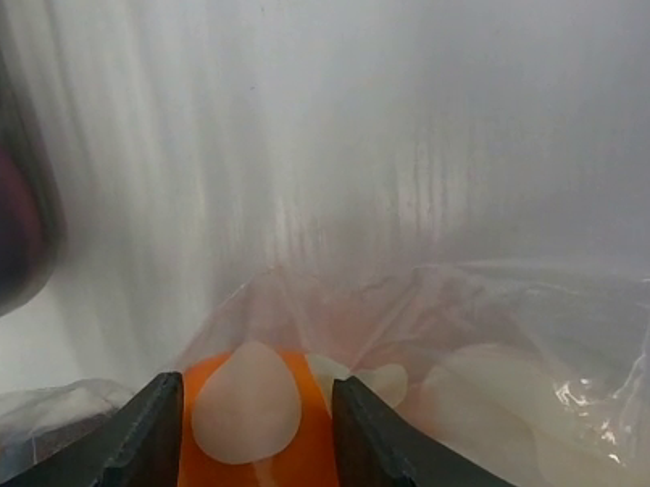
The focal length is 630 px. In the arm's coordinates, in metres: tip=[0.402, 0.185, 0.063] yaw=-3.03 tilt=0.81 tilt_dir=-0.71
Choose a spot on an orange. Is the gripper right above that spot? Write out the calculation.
Orange: at (281, 466)
Going straight down, the gripper lands at: (267, 378)
Gap right in the picture ≈ 0.008 m
Gap up in the picture ≈ -0.018 m
Picture right, in the arm's axes = (cos(yaw), sin(yaw)) = (cos(-3.03), sin(-3.03)) = (-0.994, -0.111)
Picture up, in the arm's axes = (-sin(yaw), cos(yaw)) = (0.111, -0.994)
Move = gap right * picture right + gap up * picture up = 0.008 * (-0.994, -0.111) + (-0.018) * (0.111, -0.994) = (-0.010, 0.017) m
Goal = tip + move = (0.402, 0.185) + (-0.010, 0.017) = (0.392, 0.202) m
Length of the move = sqrt((-0.010)^2 + 0.017^2) = 0.01972 m
Lined up (within 0.02 m)? 0.01972 < 0.02, so yes
